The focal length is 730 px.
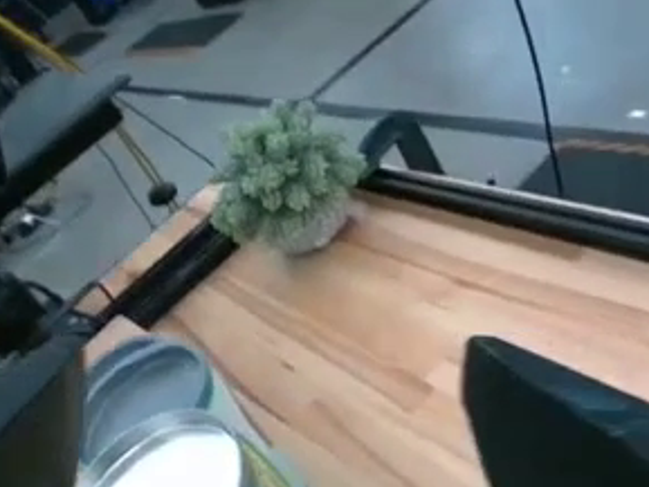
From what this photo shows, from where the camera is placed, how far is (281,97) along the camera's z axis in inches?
136.09

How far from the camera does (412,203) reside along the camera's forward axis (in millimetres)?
719

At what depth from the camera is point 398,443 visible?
50.4 centimetres

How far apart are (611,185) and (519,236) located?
4.754 ft

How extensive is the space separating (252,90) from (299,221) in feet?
10.318

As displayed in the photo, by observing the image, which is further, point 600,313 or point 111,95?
point 111,95

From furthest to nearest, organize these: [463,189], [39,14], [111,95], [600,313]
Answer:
[39,14], [111,95], [463,189], [600,313]

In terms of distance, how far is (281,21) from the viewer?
14.349 feet

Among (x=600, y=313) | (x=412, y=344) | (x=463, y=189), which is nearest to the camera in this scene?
(x=600, y=313)

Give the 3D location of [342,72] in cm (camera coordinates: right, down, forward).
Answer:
(7.0, -77.9, 336.0)

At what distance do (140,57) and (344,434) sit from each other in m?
4.956

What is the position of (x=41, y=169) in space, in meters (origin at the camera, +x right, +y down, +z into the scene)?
(-0.423, -0.111, 1.039)

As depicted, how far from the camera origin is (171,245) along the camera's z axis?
89.2 centimetres

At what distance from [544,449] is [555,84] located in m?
2.537

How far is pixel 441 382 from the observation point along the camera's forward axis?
53.0 cm

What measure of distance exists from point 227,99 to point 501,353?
379.3 centimetres

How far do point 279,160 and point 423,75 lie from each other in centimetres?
244.4

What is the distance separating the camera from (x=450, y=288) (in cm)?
60.2

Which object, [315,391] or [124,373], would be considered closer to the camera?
[124,373]

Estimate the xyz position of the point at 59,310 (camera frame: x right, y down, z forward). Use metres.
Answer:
(-0.291, 0.074, 0.765)

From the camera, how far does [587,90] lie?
2349mm

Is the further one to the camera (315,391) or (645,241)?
(315,391)

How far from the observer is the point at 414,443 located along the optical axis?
19.60 inches
